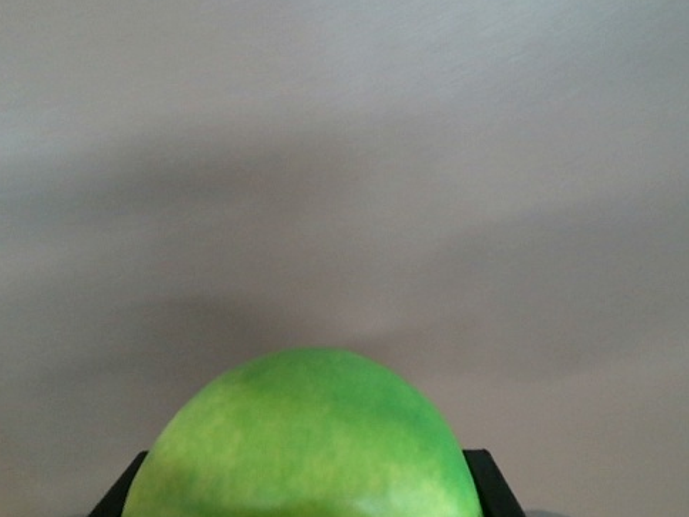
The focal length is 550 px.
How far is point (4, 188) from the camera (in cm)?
23.7
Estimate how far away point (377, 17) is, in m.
0.22
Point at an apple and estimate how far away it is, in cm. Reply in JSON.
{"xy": [309, 480], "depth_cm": 10.8}
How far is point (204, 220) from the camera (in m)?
0.24
